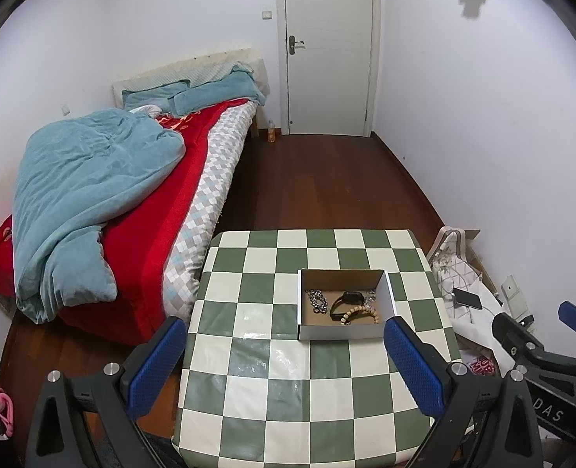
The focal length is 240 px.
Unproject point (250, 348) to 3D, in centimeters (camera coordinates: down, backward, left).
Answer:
(21.5, -41.3, 7.0)

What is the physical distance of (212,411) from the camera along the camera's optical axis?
317mm

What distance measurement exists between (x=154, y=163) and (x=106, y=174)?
7.18 inches

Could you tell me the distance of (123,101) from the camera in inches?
68.75

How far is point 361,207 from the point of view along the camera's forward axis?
1.439 meters

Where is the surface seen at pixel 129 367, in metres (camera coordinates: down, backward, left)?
(0.048, -0.064, 0.059)

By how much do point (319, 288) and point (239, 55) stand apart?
213.5cm

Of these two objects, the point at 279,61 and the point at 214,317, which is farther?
the point at 279,61

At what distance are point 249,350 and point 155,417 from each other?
0.667 meters

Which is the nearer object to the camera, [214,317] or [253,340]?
[253,340]

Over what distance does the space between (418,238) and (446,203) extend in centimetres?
27.8

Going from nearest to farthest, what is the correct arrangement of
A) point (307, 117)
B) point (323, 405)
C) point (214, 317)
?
point (323, 405) < point (214, 317) < point (307, 117)

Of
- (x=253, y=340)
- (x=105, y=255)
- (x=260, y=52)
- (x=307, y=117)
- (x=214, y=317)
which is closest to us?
(x=253, y=340)

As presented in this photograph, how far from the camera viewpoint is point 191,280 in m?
0.538

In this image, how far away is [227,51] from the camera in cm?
164.2

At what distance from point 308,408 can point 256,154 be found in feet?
6.433

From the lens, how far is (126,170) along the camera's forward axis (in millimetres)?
670

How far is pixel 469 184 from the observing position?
0.945 meters

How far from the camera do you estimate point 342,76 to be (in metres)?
1.871

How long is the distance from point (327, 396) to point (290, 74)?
2.331 meters

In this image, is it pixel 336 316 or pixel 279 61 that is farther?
pixel 279 61

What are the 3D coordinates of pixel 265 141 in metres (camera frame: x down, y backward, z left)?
(-0.902, -2.209, 0.215)

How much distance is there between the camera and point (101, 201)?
1.757ft
